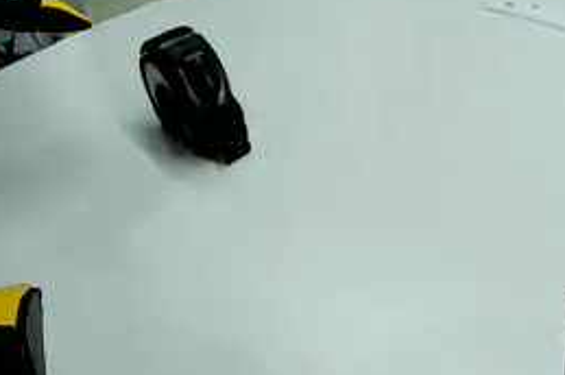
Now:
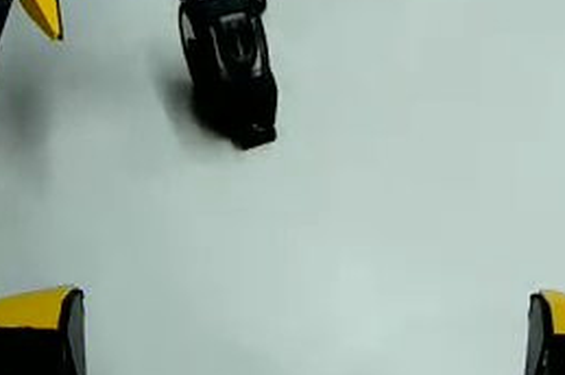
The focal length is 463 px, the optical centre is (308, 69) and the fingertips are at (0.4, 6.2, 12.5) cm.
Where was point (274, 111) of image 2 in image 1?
[245, 128]
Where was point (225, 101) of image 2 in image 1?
[202, 128]
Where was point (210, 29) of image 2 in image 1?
[178, 69]
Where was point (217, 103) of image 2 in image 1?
[194, 132]
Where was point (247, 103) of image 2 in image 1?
[220, 127]
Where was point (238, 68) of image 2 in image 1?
[209, 97]
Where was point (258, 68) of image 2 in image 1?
[222, 96]
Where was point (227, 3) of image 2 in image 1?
[186, 45]
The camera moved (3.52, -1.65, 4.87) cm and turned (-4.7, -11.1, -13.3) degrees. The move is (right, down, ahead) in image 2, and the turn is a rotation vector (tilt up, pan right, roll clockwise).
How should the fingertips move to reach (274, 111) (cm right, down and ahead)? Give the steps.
Match in image 1: (245, 128)
Lens distortion: small
With the camera's turn undone = (245, 128) rotated by (4.7, 11.1, 13.3) degrees = (327, 84)
Disparity in x = 327 - 274 = 53 px
Pixels from centre = 327 - 308 = 19 px
Depth = (focal length * move right - pixels from centre * move ahead) / disparity = (463 * 3.52 - 19 * 4.87) / 53 = (1629.76 - 92.53) / 53 = 1537.23 / 53 = 29.0 cm
Right of the camera = (x - centre x) * depth / focal length = (274 - 308) * 29.0 / 463 = -2.1 cm
Down from the camera = (y - centre y) * depth / focal length = (111 - 69) * 29.0 / 463 = 2.6 cm
Offset = (right, down, depth) - fingertips = (-2.1, 2.6, 29.0) - (0.4, 6.2, 12.5) = (-2.5, -3.6, 16.5) cm
Between the fingers? no
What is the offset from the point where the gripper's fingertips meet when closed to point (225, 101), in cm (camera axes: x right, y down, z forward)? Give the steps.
Match in image 1: (202, 128)
Lens distortion: small
With the camera's turn undone = (202, 128) rotated by (4.7, 11.1, 13.3) degrees = (287, 74)
Disparity in x = 287 - 225 = 62 px
Pixels from centre = 287 - 308 = -21 px
Depth = (focal length * move right - pixels from centre * move ahead) / disparity = (463 * 3.52 - (-21) * 4.87) / 62 = (1629.76 - (-102.27)) / 62 = 1732.03 / 62 = 27.9 cm
Right of the camera = (x - centre x) * depth / focal length = (225 - 308) * 27.9 / 463 = -5.0 cm
Down from the camera = (y - centre y) * depth / focal length = (101 - 69) * 27.9 / 463 = 1.9 cm
Offset = (right, down, depth) - fingertips = (-5.0, 1.9, 27.9) - (0.4, 6.2, 12.5) = (-5.4, -4.3, 15.4) cm
Between the fingers? no
